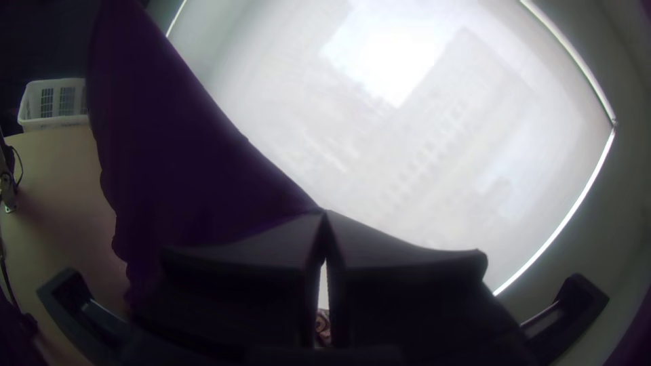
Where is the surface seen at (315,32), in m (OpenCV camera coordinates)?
(-0.036, -0.418, 0.711)

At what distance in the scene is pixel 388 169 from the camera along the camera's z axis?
732 mm

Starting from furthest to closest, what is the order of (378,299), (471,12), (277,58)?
1. (277,58)
2. (471,12)
3. (378,299)

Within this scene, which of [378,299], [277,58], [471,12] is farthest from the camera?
[277,58]

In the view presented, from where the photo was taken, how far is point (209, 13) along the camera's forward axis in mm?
812

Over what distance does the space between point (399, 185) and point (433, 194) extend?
11.9 cm

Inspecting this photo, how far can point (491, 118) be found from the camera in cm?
59.0

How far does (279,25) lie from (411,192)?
0.749 meters

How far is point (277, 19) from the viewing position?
0.741m

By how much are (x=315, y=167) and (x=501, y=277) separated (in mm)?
877

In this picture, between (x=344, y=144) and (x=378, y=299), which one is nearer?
(x=378, y=299)

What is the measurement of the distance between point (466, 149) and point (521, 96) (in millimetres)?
277

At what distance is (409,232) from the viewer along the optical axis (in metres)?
0.745

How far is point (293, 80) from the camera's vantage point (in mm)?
770

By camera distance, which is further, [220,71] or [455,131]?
[220,71]

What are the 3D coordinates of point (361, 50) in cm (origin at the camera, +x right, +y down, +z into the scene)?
(11.1, -33.3, 68.1)

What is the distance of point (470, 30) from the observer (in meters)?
0.553

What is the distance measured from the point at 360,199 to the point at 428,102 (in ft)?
1.285

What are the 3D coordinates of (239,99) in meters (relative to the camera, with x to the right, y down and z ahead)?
(-0.342, -0.218, 0.853)

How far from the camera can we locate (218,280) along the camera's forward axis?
0.118ft

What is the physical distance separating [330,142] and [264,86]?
12.72 inches

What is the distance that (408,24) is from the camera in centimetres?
61.5

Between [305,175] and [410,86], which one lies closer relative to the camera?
[410,86]
